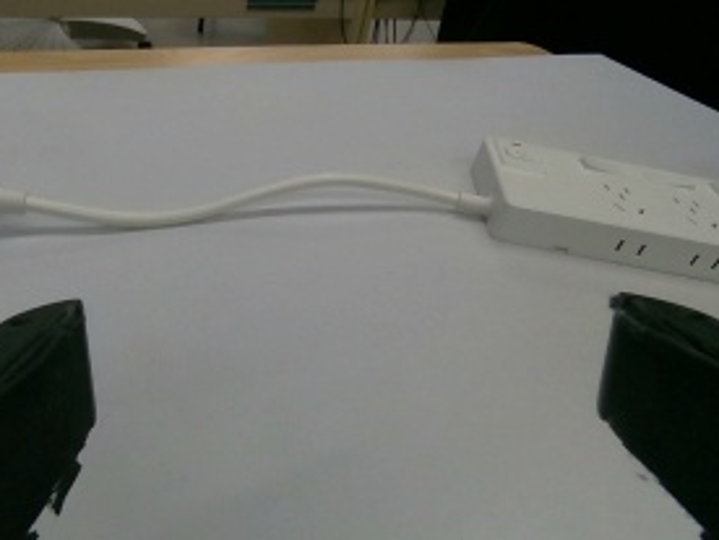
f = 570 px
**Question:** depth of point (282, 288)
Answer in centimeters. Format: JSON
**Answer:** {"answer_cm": 26.0}

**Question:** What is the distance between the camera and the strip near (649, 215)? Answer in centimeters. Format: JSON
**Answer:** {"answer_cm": 34.7}

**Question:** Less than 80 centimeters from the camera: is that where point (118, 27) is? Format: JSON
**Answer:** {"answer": false}

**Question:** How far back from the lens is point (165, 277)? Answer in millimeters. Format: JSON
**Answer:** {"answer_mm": 246}

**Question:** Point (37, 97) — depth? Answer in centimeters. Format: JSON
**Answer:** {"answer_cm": 34.8}

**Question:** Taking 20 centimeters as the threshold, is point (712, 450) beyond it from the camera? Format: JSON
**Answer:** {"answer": false}

